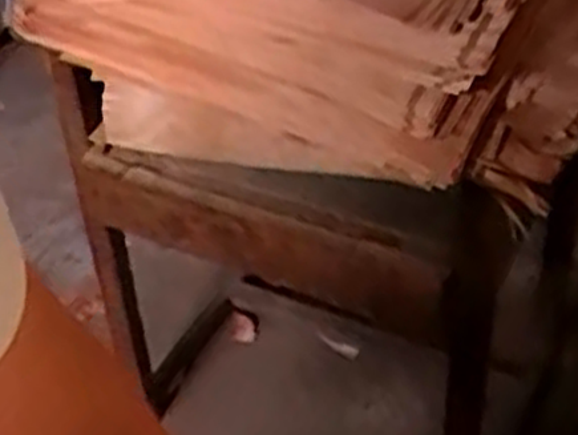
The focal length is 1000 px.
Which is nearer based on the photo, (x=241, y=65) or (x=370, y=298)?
(x=241, y=65)

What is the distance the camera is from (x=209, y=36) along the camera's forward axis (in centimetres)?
102.6

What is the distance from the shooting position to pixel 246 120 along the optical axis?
1015mm

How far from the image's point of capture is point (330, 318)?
1708 millimetres

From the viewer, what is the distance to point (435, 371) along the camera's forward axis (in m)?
1.60

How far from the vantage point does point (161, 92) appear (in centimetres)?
105.3

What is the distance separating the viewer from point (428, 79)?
94.0cm

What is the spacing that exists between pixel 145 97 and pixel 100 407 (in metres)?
0.74

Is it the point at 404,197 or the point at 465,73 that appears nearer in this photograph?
the point at 465,73

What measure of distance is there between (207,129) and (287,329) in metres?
0.78

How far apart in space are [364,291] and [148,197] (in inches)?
12.17

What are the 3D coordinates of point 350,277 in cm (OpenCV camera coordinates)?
(6.9, 6.7, 113.0)

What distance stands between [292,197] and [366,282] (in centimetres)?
13.9

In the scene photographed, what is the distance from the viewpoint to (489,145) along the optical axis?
37.40 inches

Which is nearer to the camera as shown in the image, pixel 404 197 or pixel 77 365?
pixel 77 365

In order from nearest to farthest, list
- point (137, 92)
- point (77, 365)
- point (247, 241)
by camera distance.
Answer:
point (77, 365) < point (137, 92) < point (247, 241)

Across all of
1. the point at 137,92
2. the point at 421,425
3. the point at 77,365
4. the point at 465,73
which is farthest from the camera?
the point at 421,425

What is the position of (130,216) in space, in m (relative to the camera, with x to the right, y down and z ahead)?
(-0.203, -0.002, 1.284)

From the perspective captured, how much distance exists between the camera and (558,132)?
93.4 cm

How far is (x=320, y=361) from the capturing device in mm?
1734

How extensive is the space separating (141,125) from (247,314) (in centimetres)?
76.5

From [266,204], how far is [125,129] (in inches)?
7.48

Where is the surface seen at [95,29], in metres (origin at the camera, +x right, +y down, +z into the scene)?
(-0.215, -0.208, 1.096)
